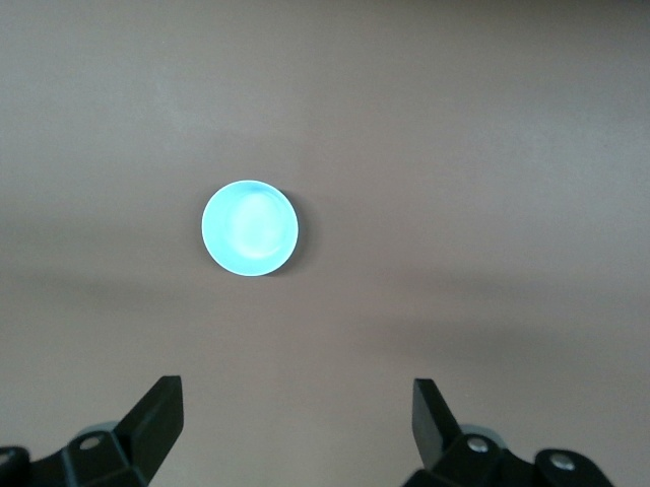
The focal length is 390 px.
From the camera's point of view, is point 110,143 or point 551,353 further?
point 551,353

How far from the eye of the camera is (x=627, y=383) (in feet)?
1.812

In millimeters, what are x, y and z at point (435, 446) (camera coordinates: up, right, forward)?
(-61, 33, 119)

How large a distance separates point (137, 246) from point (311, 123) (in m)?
0.289

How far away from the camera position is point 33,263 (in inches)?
21.40

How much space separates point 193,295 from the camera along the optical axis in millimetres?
547

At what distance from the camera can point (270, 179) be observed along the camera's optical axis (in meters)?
0.519

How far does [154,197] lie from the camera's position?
1.726 feet

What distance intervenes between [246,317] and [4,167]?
381mm

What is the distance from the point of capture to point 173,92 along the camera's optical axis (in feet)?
1.652

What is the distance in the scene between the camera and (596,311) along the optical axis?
1.766 feet

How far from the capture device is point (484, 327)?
54.5 centimetres

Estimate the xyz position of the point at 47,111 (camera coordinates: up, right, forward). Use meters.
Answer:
(0.176, -0.368, 0.510)

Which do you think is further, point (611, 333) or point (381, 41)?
point (611, 333)

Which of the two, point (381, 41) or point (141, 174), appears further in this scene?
point (141, 174)

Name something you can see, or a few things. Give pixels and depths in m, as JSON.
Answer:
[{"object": "blue bowl", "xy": [250, 228], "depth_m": 0.526}]

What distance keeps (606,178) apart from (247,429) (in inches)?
23.96

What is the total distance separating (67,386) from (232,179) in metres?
0.395
